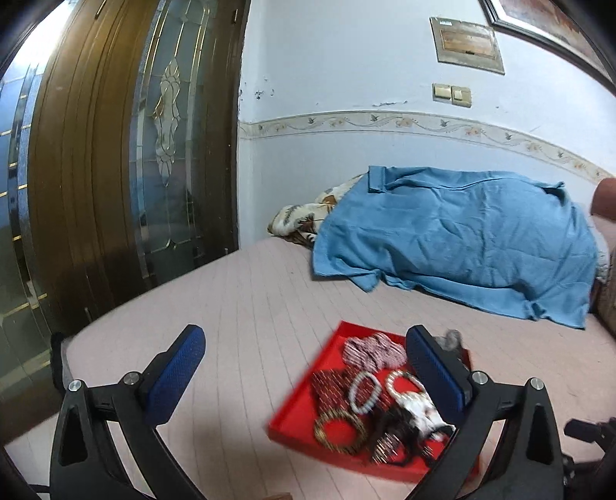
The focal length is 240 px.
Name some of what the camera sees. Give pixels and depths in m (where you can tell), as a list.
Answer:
- red-and-white scrunchie (371, 350): 0.328 m
- red tray (292, 414): 0.242 m
- gold beaded bangle (341, 429)
- patterned pillow (300, 219): 0.836 m
- white bead bracelet (365, 392)
- blue blanket (462, 239): 0.537 m

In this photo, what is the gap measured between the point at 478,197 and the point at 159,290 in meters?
0.994

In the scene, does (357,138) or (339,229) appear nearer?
(339,229)

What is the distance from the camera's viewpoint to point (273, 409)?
25.0 cm

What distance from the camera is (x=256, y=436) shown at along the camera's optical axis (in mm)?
208

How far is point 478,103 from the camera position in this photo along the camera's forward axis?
619mm

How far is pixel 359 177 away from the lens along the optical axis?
2.969 ft

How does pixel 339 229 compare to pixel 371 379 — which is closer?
pixel 371 379

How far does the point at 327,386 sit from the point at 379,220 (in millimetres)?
558

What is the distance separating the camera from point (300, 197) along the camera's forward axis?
112.0cm

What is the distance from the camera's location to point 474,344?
1.195 ft

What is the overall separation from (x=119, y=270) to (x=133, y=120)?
1.865 ft

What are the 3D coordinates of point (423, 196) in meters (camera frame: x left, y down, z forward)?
(-0.400, -0.209, 0.715)

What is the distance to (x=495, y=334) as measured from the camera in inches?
15.00

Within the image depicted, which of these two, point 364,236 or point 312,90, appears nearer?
point 364,236

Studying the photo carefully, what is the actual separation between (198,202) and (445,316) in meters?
1.056

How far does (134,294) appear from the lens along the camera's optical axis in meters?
0.751

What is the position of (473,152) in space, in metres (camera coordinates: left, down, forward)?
(-0.672, -0.425, 0.703)
